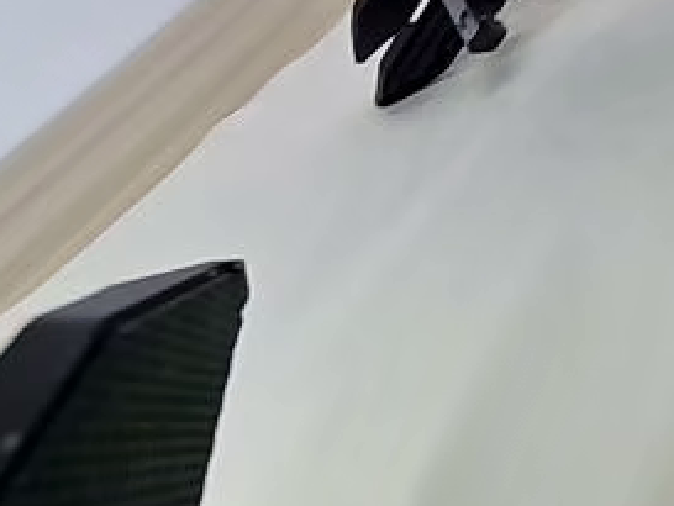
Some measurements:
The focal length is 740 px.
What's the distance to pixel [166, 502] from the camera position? 8.6 centimetres.
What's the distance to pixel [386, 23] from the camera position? 36.3 centimetres.
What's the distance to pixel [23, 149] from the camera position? 66.8 centimetres.
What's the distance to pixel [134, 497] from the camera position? 7.9 centimetres.
